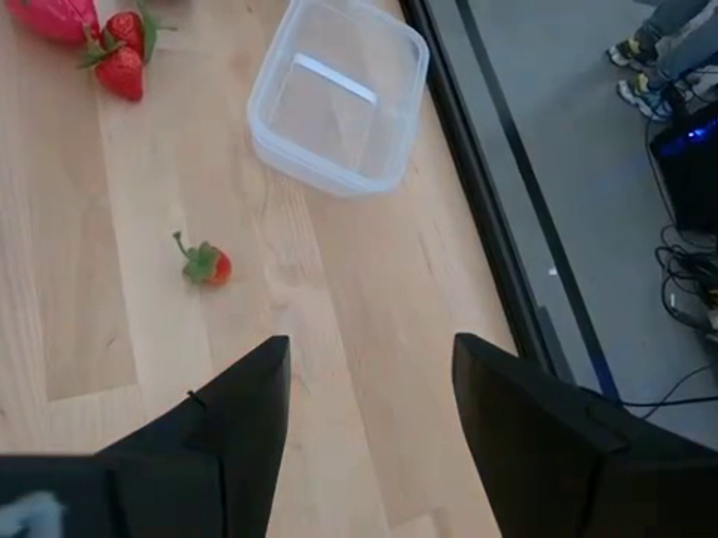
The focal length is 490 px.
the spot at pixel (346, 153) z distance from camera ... 0.408 meters.
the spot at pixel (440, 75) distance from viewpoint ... 0.465 meters.
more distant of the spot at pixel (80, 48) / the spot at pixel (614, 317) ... The spot at pixel (614, 317).
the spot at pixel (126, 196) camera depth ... 0.314 meters.
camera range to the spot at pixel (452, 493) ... 0.348 meters.
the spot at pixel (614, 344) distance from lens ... 1.749 meters.
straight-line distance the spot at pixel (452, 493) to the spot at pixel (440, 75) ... 0.364 meters.
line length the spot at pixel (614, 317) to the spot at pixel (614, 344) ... 0.105 meters.
